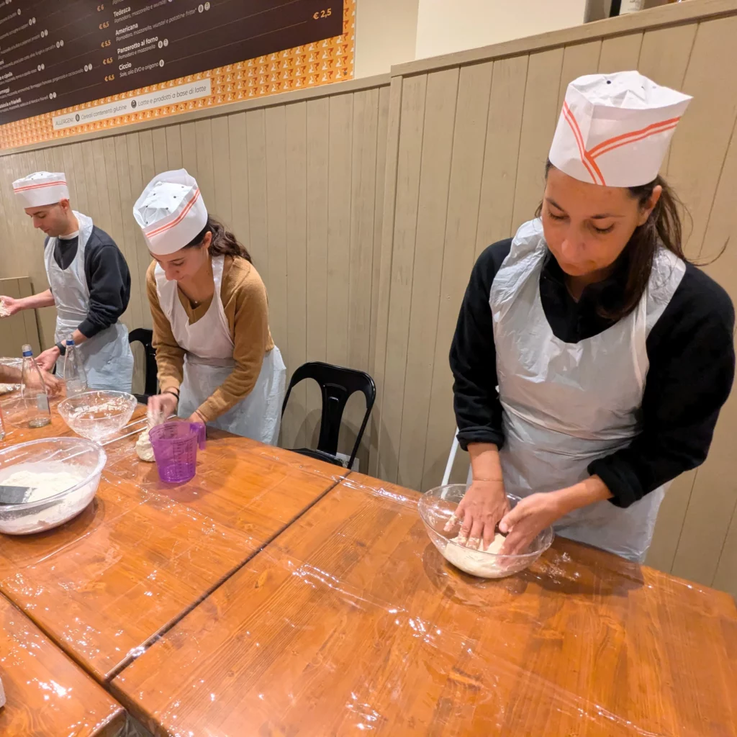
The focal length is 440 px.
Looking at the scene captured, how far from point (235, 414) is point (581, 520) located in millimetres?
1260

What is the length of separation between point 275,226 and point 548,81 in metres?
1.37

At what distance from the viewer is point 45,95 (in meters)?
3.25

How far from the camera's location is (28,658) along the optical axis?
674 mm

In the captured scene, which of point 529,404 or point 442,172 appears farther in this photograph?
point 442,172

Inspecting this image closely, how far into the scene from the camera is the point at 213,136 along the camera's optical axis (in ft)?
7.66

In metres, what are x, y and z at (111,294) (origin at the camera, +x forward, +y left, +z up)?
(2.16, 1.27, 0.36)

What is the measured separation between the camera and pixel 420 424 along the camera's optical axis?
2.01 metres

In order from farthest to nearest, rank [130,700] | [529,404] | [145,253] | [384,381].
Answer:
[145,253]
[384,381]
[529,404]
[130,700]

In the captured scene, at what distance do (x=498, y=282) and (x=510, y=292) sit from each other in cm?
4

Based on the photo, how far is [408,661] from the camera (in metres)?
0.69

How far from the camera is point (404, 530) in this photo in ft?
3.24

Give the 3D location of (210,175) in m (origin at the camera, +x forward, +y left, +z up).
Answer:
(2.42, 0.87, 1.07)

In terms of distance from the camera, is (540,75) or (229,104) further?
(229,104)

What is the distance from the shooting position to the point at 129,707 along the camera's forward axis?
2.06 ft

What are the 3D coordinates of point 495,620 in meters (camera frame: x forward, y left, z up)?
(0.76, -0.22, -0.44)

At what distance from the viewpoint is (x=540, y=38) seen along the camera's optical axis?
1.41 m

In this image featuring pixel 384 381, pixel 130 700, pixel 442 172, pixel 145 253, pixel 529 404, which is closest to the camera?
pixel 130 700

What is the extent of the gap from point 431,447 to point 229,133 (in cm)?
189

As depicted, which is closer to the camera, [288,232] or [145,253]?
[288,232]

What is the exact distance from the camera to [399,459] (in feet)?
6.94

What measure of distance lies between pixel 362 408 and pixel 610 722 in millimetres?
1676

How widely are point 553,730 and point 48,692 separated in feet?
2.34
